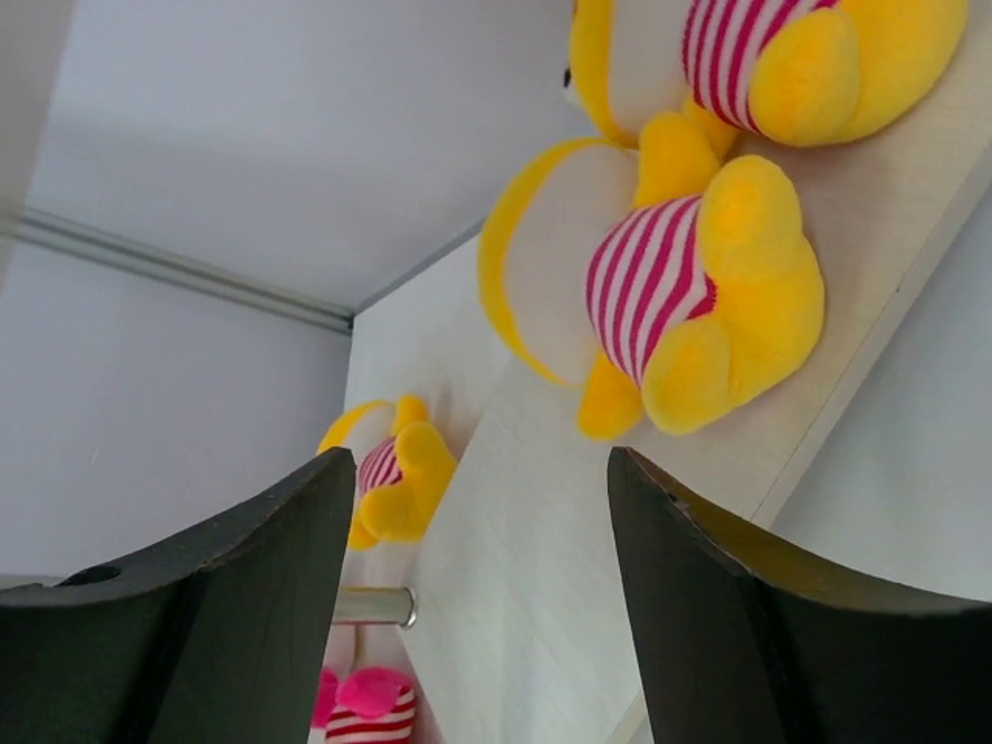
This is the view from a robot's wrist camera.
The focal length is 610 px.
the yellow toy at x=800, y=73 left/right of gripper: Right.
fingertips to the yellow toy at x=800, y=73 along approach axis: 131 millimetres.
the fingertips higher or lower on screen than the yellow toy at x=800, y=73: Lower.
